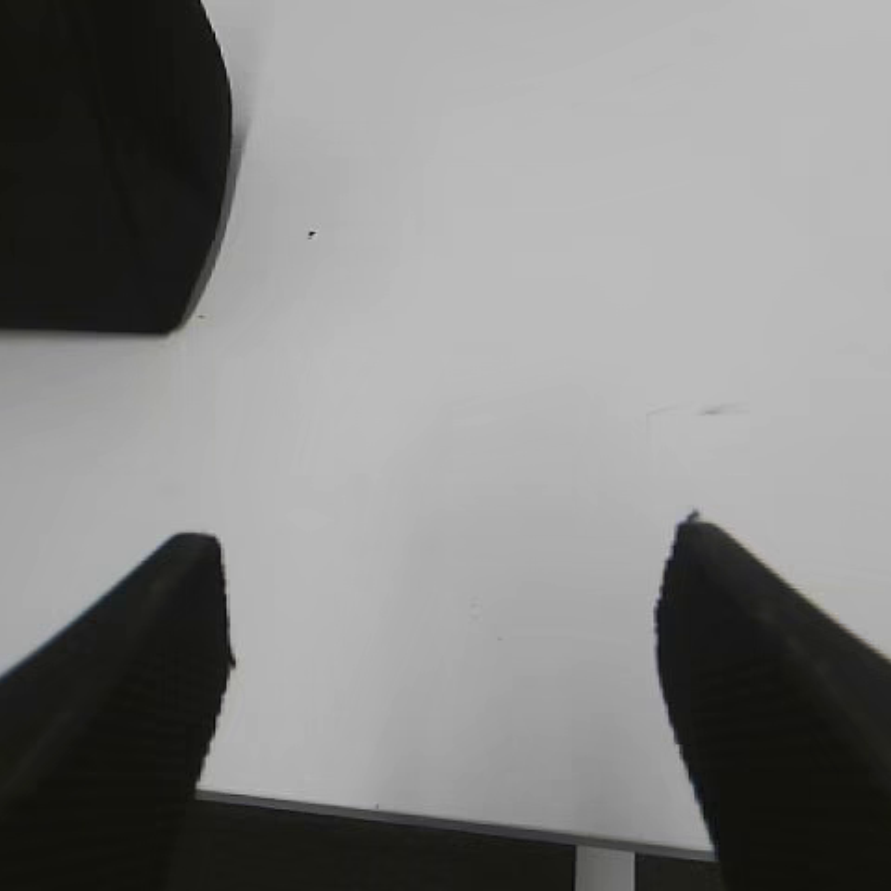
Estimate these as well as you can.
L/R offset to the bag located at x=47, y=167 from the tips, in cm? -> 15.3 centimeters left
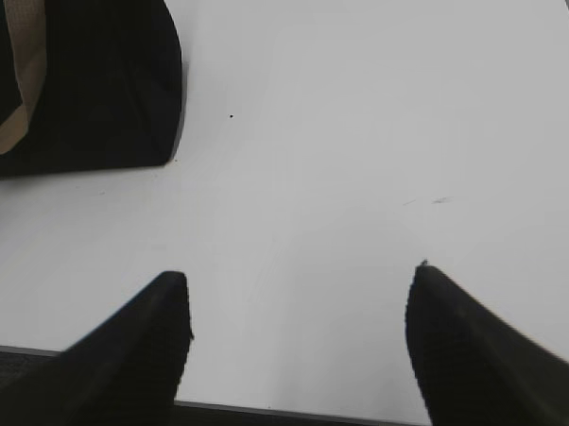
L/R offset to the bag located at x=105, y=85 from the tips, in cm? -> 14.7 centimeters left
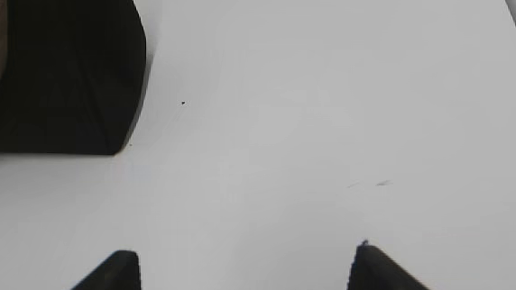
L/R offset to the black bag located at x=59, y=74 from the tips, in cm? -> 14.7 centimeters left
